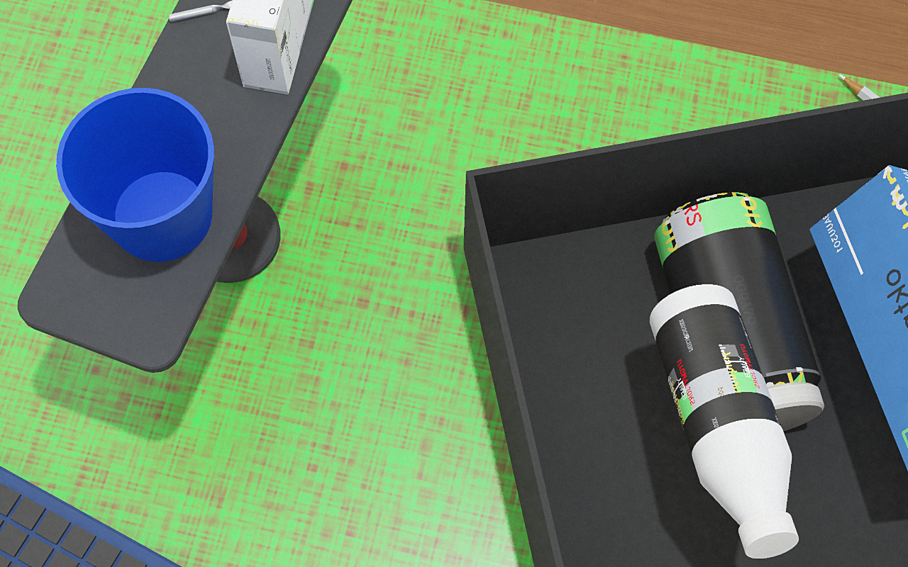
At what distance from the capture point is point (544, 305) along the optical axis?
3.118 ft

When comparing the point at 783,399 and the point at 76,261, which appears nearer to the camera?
the point at 76,261

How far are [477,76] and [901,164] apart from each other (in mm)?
309

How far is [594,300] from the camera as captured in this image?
3.123 ft

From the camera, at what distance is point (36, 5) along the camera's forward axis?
1041 millimetres

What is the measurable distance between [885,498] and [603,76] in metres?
0.359

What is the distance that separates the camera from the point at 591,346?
940mm

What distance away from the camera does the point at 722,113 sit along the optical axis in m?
1.010

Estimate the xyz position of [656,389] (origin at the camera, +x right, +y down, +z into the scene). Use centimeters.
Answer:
(13.6, 7.1, 92.8)

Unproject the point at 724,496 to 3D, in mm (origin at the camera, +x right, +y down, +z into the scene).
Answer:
(151, 119, 772)

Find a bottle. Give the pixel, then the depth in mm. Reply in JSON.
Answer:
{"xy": [727, 414], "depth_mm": 780}

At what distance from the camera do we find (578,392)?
3.042 feet

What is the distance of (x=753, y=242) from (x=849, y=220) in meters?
0.061

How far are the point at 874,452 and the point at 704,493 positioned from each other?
0.385ft

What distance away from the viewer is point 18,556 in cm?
87.3

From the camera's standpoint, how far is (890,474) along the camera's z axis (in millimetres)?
908

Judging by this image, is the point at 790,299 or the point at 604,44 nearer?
the point at 790,299

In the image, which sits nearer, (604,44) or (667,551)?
(667,551)
